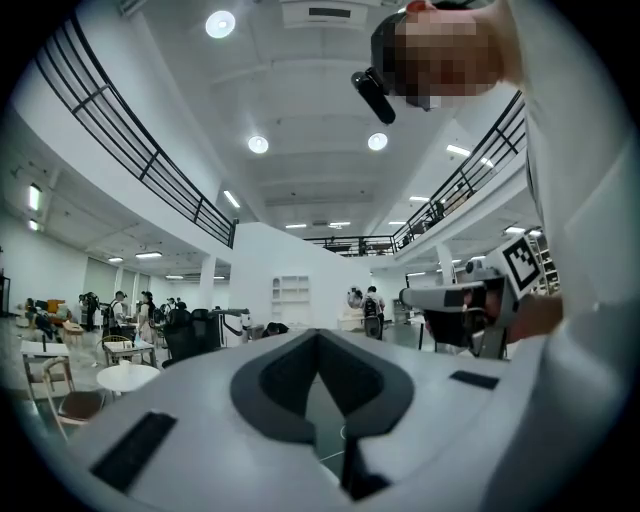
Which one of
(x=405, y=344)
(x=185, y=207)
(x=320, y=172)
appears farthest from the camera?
(x=320, y=172)

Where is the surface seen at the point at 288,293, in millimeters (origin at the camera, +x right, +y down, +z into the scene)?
(-756, 930, 3617)

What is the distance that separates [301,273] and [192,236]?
261.7 cm

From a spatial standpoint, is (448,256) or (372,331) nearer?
(372,331)

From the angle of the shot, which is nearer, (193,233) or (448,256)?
(193,233)

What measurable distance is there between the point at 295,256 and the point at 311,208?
159.13 inches

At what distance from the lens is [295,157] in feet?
15.132

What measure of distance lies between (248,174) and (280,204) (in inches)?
83.78

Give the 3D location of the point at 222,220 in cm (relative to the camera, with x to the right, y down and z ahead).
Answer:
(-320.6, -117.9, 444.4)

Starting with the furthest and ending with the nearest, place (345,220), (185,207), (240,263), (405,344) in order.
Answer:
(345,220), (240,263), (405,344), (185,207)

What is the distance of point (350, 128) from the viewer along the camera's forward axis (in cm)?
360.3

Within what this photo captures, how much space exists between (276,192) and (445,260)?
660.0 centimetres

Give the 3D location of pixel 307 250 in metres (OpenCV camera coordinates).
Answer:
(-0.314, -0.146, 4.033)

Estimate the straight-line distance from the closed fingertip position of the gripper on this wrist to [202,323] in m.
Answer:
2.470

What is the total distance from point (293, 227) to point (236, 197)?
353.7 cm

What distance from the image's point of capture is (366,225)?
843.9 cm

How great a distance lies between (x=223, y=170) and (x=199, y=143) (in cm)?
106.3

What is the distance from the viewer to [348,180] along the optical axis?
567.1 cm

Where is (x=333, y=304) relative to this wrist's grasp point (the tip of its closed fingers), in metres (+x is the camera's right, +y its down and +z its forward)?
(0.347, 1.152, 3.508)

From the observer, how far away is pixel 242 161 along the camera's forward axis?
171.17 inches

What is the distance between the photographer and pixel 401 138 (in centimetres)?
362.6

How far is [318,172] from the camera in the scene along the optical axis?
5315 mm

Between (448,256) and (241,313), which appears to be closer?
(241,313)

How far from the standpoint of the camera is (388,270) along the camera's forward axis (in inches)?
250.85

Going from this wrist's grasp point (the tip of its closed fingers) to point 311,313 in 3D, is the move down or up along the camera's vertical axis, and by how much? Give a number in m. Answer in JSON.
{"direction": "down", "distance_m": 1.343}

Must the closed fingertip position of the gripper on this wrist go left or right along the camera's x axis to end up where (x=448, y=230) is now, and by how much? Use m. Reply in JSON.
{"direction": "right", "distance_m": 3.208}

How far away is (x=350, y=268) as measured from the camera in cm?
395.6
